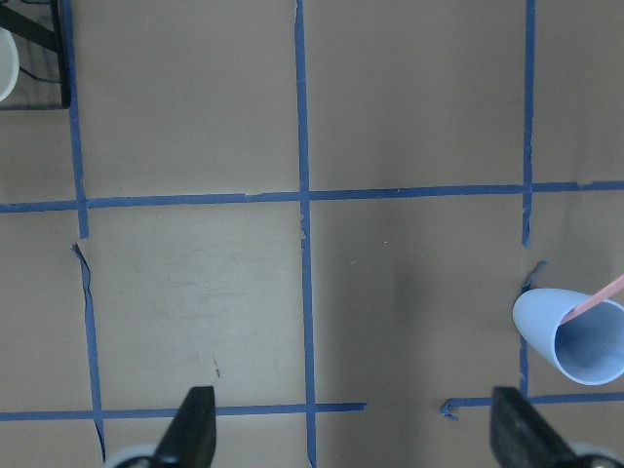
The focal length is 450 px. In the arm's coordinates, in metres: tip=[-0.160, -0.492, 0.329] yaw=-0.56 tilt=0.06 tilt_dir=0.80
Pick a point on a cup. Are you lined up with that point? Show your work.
Cup: pixel (583, 346)
Spot straight below the gripper: (324, 273)
Gap right in the image: about 0.257 m
Gap up in the image: about -0.074 m
Image right, in the arm's axes = (cos(yaw), sin(yaw)) = (cos(-0.56), sin(-0.56)) = (0.847, -0.531)
Image up, in the arm's axes = (-sin(yaw), cos(yaw)) = (0.531, 0.847)
Move = gap right * image right + gap up * image up = 0.257 * (0.847, -0.531) + (-0.074) * (0.531, 0.847) = (0.178, -0.199) m
Goal = tip + move = (-0.160, -0.492) + (0.178, -0.199) = (0.018, -0.691) m
Length of the move = sqrt(0.178^2 + (-0.199)^2) = 0.267 m
Lined up (within 0.02 m)? 0.267 >= 0.02, so no
